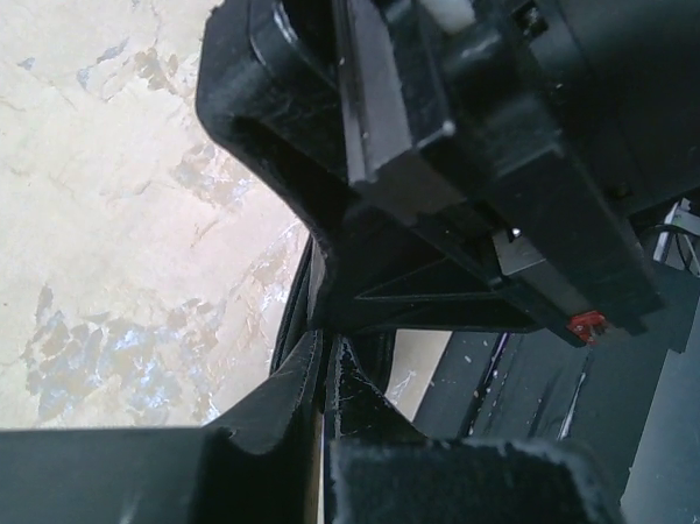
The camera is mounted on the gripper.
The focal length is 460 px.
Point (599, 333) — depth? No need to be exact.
Estimated at 4 in.
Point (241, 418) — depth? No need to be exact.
Estimated at 3 in.
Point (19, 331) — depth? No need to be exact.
Estimated at 15 in.
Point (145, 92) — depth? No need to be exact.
Estimated at 18 in.
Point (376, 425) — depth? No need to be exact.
Estimated at 3 in.
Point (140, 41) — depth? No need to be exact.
Estimated at 19 in.
